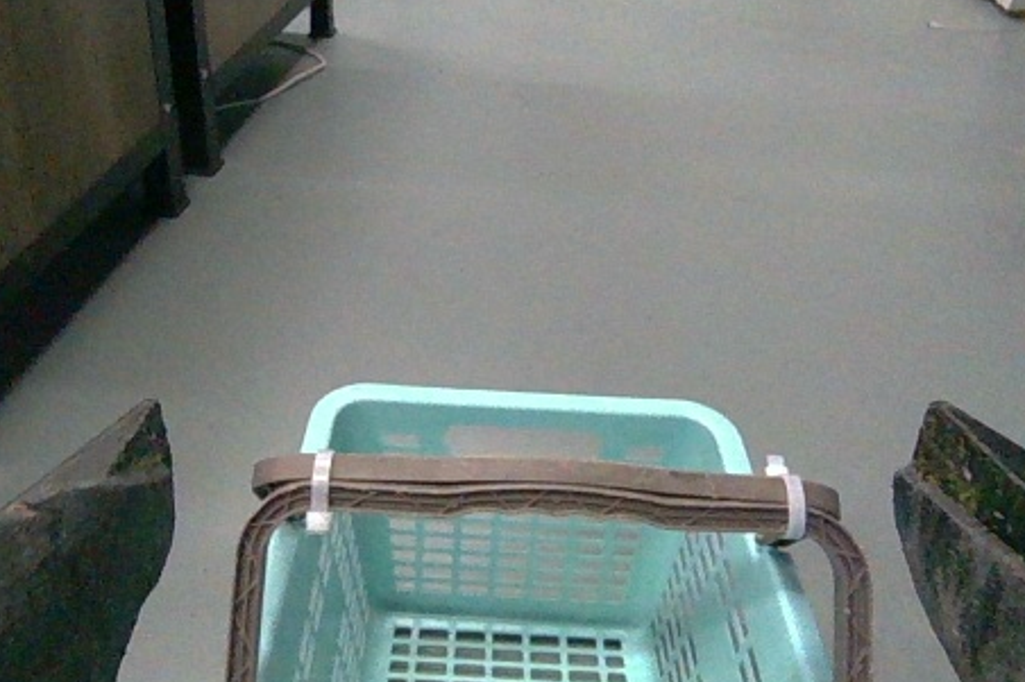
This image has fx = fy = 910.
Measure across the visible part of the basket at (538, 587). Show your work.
Actual size ~ 27.2 cm
Opposite edges: (236, 577), (867, 577)
Apparent size = 867 - 236 = 631 px
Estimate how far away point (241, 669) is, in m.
0.39
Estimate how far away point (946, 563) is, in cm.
9.0
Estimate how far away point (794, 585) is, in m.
0.46
